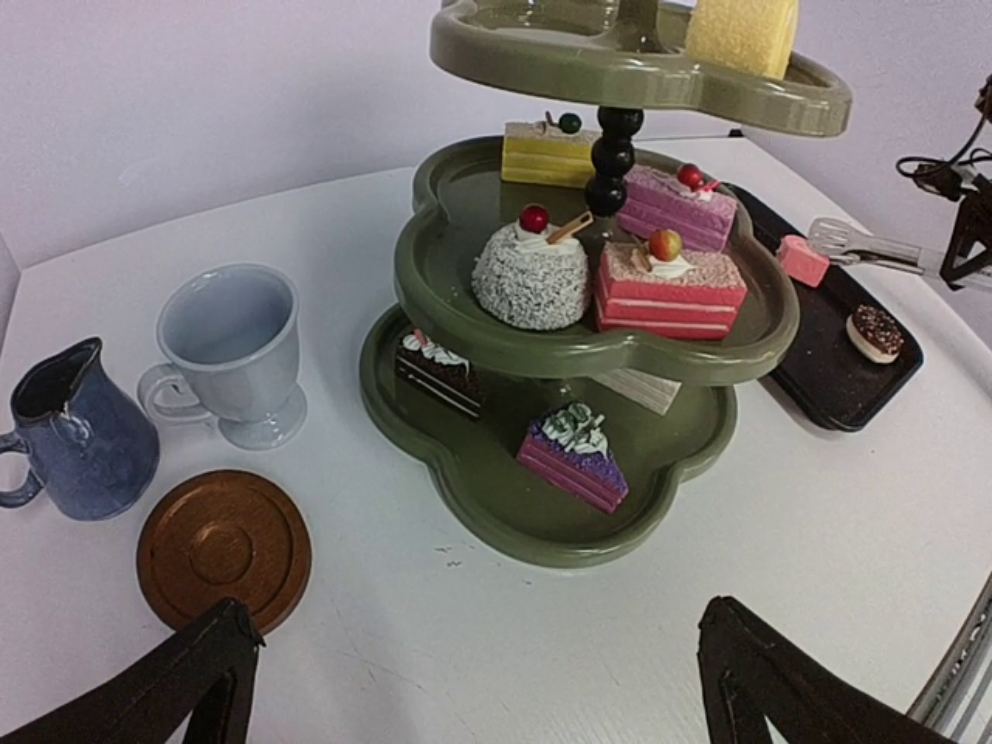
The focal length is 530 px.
**Question:** how far away is the olive-green three-tier stand @ <512, 45> from the camera in this shot
Use cm. Just the number.
**Answer:** 14.9

**Question:** Estimate the left/right move needed to align the gripper with the dark-blue cup @ <87, 440>. Use cm. Just the number. Count left as positive.
**Answer:** 23.3

**Question:** Tell me the along-axis distance from the gripper's tips to the dark-blue cup @ <87, 440>. Use cm. Just the number.
**Answer:** 14.3

**Question:** Left or right: which way must the jaws travel to line up with the white cup @ <228, 340>?
**Answer:** left

**Question:** Sideways, where's the olive-green three-tier stand @ <512, 45> compared to the fingertips? Use cm. Just the number. Count left as positive.
**Answer:** -1.0

**Question:** please estimate depth for the brown saucer @ <225, 535>
Use cm. Just the number.
**Answer:** 27.7

